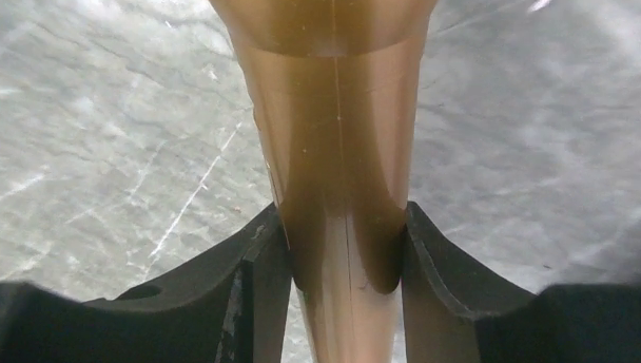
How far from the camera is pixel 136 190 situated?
215 millimetres

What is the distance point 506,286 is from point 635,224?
16.0 centimetres

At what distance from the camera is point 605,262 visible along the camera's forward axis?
0.678ft

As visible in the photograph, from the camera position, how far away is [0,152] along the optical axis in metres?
0.212

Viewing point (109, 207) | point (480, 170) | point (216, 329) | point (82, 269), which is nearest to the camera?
point (216, 329)

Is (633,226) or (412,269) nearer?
(412,269)

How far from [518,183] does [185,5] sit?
15.2 centimetres

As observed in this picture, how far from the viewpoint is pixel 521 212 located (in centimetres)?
19.8

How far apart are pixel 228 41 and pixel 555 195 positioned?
0.151m

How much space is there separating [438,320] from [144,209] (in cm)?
18.4

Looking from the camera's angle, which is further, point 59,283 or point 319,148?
point 59,283

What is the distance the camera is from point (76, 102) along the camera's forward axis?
19.6 centimetres

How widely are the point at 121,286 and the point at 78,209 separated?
0.156 feet

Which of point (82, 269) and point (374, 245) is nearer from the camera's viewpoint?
point (374, 245)

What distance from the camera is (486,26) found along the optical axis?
16.0cm

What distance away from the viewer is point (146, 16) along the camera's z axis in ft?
0.569

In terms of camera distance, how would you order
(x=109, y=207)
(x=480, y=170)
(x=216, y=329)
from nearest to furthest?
1. (x=216, y=329)
2. (x=480, y=170)
3. (x=109, y=207)

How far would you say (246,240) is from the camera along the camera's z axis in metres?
0.110

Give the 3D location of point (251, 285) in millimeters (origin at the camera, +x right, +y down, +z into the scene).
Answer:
(-13, 20, 92)

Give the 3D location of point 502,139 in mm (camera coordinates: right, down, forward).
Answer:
(75, -17, 181)

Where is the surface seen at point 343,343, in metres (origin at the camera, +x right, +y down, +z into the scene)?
(0.007, 0.050, 0.144)

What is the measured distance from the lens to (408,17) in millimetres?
68

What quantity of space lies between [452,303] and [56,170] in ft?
0.663
